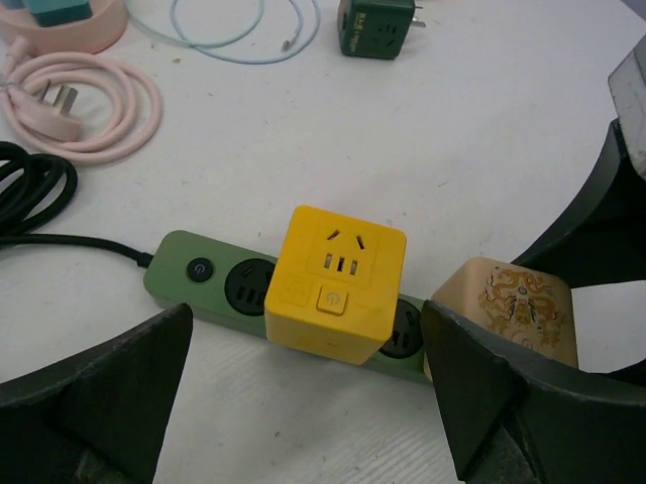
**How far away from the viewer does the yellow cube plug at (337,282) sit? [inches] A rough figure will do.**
~7 inches.

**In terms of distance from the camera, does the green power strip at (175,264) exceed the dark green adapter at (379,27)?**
No.

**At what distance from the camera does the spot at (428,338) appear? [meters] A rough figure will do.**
~0.14 meters.

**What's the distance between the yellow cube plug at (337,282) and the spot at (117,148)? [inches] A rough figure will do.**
~8 inches.

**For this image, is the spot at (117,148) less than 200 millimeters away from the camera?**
No.

